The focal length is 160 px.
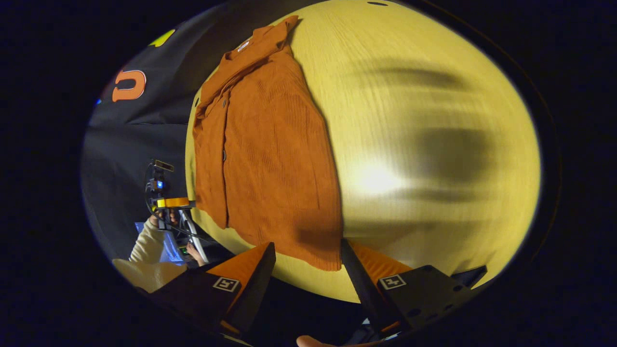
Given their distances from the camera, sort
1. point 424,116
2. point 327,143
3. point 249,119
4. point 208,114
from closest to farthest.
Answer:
point 424,116
point 327,143
point 249,119
point 208,114

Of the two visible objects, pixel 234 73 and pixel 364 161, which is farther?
pixel 234 73

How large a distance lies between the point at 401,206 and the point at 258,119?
22.2cm

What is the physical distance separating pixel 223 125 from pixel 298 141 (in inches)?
8.37

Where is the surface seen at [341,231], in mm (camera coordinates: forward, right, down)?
(148, 33, 63)

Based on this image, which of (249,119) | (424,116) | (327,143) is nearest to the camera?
(424,116)

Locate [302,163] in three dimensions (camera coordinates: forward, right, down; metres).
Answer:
(0.167, -0.007, -0.018)

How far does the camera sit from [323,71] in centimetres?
15.0

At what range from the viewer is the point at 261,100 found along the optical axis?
204mm

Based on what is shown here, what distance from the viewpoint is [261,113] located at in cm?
20.5

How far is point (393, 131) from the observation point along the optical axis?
116 mm

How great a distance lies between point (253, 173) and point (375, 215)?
0.566 feet

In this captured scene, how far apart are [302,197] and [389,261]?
4.51 inches

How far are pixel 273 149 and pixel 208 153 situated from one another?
0.261 m

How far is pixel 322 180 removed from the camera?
0.155 m

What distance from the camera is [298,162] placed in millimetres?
170

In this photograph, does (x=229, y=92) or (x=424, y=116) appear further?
(x=229, y=92)

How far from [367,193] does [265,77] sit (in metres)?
0.258

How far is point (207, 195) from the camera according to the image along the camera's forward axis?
366 millimetres

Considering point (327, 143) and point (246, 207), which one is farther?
point (246, 207)

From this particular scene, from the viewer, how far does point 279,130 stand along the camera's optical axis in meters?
0.184

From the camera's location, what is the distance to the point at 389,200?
12.3 centimetres

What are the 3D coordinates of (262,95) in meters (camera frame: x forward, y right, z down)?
(0.202, -0.072, -0.146)
